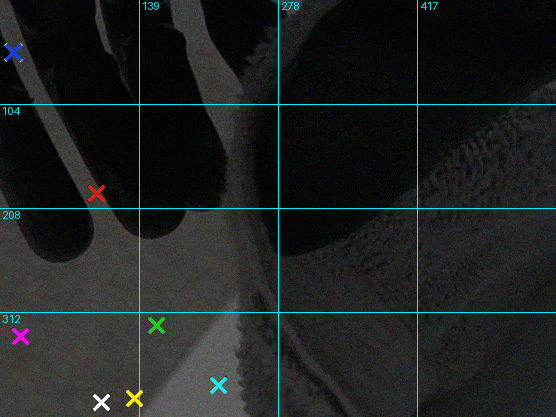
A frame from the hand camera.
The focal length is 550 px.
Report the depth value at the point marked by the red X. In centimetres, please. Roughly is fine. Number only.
68

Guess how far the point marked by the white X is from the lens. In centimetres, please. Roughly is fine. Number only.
67

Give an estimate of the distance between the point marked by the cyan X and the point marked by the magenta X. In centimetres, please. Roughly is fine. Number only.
25

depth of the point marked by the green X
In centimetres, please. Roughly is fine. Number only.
71

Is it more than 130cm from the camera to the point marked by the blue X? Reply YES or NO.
NO

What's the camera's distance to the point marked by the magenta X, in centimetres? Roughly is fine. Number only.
63

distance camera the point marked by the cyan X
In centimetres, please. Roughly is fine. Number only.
61

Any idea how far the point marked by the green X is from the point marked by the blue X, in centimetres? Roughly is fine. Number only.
39

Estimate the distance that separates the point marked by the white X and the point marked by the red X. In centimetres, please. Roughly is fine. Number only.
27

